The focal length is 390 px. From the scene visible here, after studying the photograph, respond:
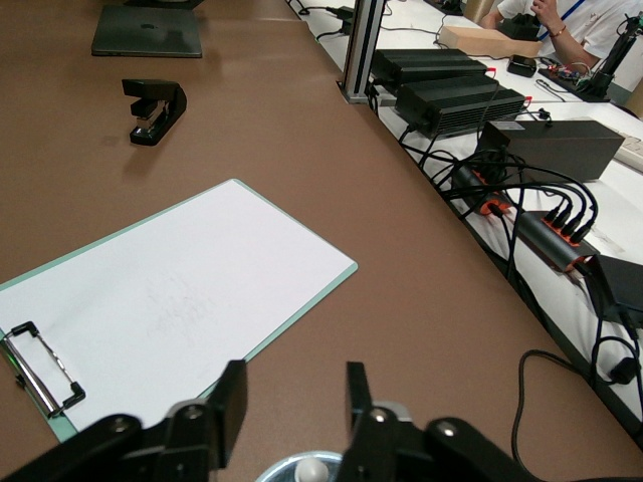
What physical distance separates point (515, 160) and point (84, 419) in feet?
1.86

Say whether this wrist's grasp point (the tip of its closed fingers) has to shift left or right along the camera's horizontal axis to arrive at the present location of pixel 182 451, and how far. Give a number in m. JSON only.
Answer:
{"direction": "left", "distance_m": 0.023}

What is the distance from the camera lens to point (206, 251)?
17.02 inches

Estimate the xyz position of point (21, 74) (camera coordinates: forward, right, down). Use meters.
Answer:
(0.669, -0.524, -0.292)

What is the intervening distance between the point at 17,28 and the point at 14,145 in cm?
47.5

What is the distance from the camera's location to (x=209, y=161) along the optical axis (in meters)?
0.56

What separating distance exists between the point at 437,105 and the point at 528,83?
0.52 meters

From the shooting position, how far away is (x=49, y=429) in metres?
0.29

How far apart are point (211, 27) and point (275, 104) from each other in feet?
1.46

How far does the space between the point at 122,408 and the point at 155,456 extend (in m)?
0.24

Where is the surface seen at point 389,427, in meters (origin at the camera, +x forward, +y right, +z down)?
(0.110, 0.019, 0.052)

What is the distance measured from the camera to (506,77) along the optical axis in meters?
1.03

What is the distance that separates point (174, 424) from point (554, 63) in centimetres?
143.0

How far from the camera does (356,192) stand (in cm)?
55.6

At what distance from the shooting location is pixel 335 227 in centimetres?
49.5

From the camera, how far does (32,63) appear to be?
27.67 inches

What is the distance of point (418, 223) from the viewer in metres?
0.52

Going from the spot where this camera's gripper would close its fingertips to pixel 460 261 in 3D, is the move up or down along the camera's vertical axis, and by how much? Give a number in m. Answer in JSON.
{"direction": "up", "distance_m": 0.037}

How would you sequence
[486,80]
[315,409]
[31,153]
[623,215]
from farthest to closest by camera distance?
[486,80] → [623,215] → [31,153] → [315,409]

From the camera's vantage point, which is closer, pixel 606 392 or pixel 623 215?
pixel 606 392

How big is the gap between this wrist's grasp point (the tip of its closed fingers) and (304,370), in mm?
192

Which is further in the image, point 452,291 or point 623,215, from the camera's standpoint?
point 623,215

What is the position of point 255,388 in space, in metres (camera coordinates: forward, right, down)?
(0.330, -0.058, 0.124)

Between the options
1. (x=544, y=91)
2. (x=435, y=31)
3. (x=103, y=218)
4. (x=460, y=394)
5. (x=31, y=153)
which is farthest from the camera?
(x=435, y=31)

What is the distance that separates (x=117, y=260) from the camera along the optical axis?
1.330 ft

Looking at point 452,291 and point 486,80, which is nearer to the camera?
point 452,291

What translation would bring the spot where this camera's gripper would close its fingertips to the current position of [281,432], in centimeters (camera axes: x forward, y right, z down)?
(14.3, -2.3, 9.1)
